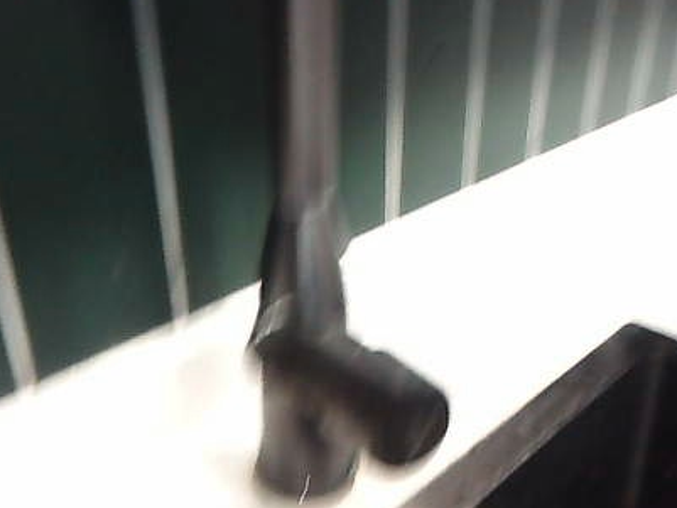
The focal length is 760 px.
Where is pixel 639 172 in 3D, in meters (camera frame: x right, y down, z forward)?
(0.269, -0.073, 0.683)

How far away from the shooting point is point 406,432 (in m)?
0.278

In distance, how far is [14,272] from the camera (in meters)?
0.311

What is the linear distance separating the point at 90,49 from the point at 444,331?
27.8 centimetres

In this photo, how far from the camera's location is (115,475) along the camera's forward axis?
36.4cm

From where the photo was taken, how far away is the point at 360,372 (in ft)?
0.939

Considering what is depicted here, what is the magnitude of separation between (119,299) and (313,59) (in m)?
0.150

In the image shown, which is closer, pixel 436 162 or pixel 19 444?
pixel 19 444

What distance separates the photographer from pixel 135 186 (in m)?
0.336

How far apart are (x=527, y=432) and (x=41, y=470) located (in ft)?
0.758

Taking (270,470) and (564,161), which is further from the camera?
(564,161)

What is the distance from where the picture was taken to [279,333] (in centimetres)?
31.4

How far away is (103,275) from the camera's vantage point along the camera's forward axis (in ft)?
1.117

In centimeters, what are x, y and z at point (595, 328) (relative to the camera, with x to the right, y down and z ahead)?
(16.2, 4.7, 48.3)

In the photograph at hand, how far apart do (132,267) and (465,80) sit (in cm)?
24.4

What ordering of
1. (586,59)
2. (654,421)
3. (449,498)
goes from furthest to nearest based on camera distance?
1. (586,59)
2. (654,421)
3. (449,498)

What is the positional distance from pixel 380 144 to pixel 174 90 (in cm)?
14.5

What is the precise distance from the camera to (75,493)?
0.352 meters

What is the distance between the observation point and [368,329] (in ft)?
1.602

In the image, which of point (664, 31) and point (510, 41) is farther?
point (664, 31)

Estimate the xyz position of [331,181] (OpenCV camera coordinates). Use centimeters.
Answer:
(-0.3, -2.8, 29.7)

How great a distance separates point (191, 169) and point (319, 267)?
90 mm

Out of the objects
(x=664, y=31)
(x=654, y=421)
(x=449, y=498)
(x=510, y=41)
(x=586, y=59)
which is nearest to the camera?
(x=449, y=498)
